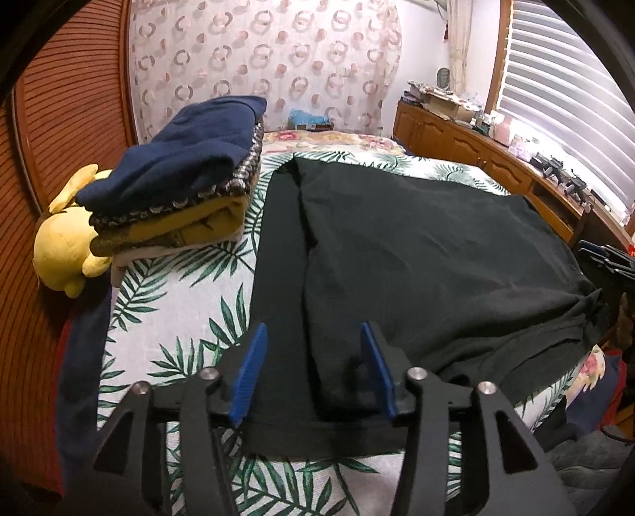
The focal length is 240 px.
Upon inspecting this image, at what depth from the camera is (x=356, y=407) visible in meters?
0.123

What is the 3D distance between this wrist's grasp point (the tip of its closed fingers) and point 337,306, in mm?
42

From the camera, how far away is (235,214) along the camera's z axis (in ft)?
0.642

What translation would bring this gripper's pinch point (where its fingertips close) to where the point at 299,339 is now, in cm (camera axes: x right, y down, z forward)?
(-1.0, 1.5, 2.5)

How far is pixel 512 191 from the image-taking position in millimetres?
1036

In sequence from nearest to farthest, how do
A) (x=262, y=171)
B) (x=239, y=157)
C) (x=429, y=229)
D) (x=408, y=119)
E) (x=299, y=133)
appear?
(x=239, y=157), (x=429, y=229), (x=262, y=171), (x=299, y=133), (x=408, y=119)

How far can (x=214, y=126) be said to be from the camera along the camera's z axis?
9.55 inches

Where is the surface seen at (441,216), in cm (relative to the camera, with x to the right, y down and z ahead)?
(16.4, -6.1, 28.1)

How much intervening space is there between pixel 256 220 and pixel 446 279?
20.0cm

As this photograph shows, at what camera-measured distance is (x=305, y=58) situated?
1.442m

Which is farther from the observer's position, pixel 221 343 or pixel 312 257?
pixel 312 257

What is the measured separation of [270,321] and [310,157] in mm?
307

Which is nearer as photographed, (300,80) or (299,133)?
(299,133)

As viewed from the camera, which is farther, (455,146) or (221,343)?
(455,146)

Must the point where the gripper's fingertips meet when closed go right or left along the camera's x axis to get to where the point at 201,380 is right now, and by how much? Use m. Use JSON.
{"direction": "left", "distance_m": 0.038}

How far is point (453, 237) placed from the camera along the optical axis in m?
0.254

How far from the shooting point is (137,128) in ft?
4.599

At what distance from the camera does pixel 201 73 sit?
51.00 inches

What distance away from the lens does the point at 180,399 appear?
6.2 centimetres

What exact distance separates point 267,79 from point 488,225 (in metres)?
1.959

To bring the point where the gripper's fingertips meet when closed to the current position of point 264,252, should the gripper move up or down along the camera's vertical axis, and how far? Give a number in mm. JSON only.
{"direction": "up", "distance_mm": 45}

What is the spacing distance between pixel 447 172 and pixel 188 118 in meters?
0.473

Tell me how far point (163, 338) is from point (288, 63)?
2.096m

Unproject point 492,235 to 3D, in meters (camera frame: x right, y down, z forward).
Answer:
(0.245, -0.039, 0.271)

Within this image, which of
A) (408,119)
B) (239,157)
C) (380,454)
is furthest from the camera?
(408,119)

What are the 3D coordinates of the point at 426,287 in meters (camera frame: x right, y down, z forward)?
(0.096, 0.020, 0.194)

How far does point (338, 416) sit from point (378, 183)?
11.03 inches
